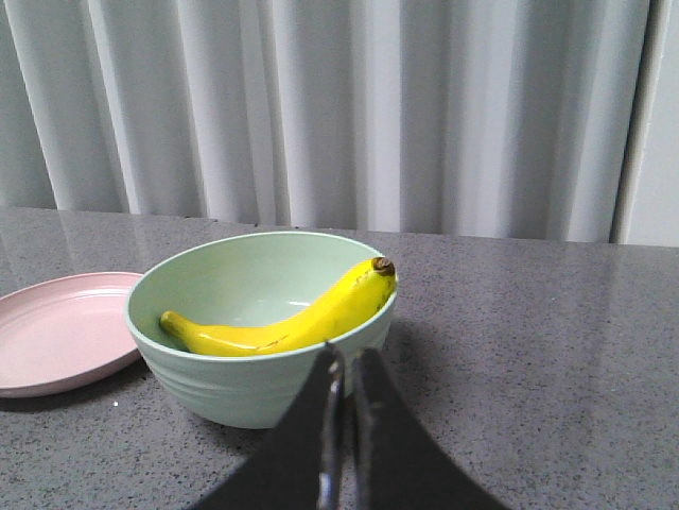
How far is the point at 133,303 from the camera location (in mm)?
375

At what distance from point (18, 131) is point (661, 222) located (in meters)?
0.924

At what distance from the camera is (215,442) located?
365mm

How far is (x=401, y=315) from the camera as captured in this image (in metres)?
0.516

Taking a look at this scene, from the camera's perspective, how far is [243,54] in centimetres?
69.0

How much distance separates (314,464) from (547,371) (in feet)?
1.302

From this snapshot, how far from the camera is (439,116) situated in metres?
0.655

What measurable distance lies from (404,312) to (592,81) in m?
0.336

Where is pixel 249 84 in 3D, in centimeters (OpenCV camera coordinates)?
(-12.7, -21.5, 70.4)

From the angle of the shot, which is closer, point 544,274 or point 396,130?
point 544,274

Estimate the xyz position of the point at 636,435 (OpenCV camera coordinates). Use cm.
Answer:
(19.9, 13.0, 35.6)

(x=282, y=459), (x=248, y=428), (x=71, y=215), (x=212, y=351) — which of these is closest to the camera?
(x=282, y=459)

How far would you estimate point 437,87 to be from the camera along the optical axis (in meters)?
0.639

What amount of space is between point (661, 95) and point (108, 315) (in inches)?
24.64

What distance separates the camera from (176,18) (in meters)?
0.691

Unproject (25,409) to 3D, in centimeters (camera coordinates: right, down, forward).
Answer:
(-24.6, 12.8, 40.6)

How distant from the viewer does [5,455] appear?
36.3cm

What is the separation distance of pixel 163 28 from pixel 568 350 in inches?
24.65

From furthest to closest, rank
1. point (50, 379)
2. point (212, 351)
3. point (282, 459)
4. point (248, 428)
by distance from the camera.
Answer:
point (50, 379) → point (212, 351) → point (248, 428) → point (282, 459)

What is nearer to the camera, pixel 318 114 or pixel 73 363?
pixel 73 363

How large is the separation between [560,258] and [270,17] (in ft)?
1.522

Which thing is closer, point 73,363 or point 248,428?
point 248,428

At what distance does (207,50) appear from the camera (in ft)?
2.255
